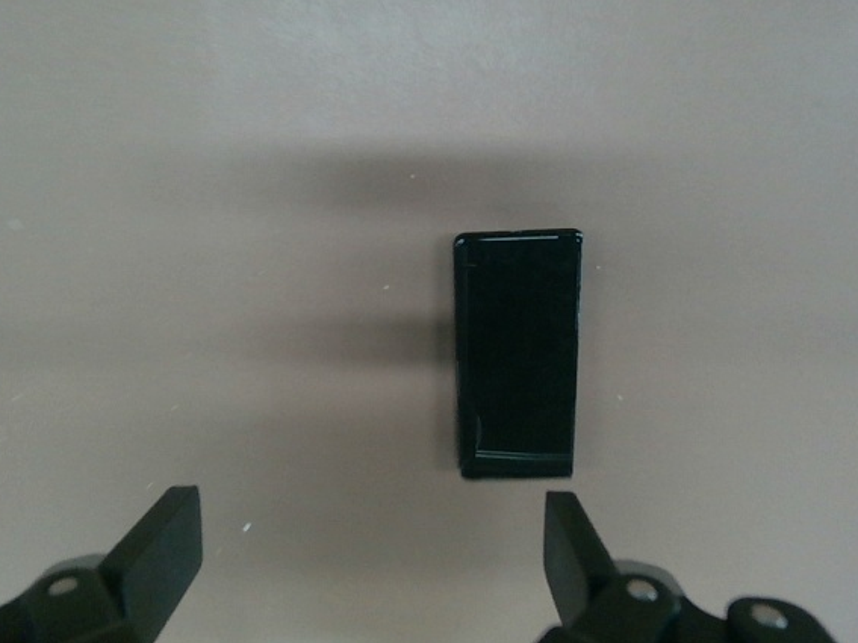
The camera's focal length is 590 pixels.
With respect to the fingers, the black phone at (518, 357) is located on the right.
Ignoring sideways offset, the black phone at (518, 357) is ahead of the fingertips along the gripper's pointing direction by 18.2 cm.
